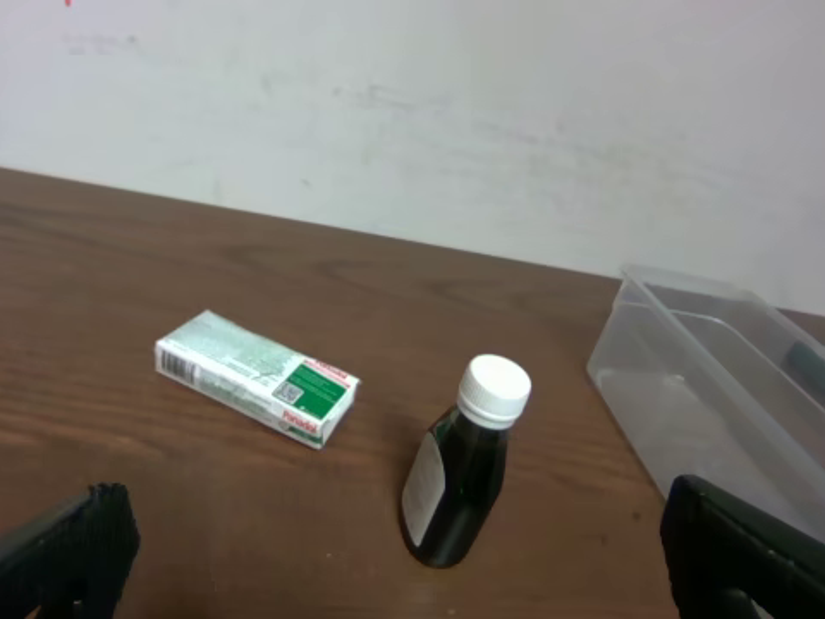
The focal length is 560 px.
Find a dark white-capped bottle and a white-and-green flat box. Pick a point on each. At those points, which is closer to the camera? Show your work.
Dark white-capped bottle: pixel (464, 465), depth ~ 25.8 cm
White-and-green flat box: pixel (256, 377), depth ~ 33.8 cm
Comparison: 25.8 < 33.8
Closer: dark white-capped bottle
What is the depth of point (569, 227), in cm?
64.9
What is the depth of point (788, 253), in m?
0.701
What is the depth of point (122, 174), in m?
0.565
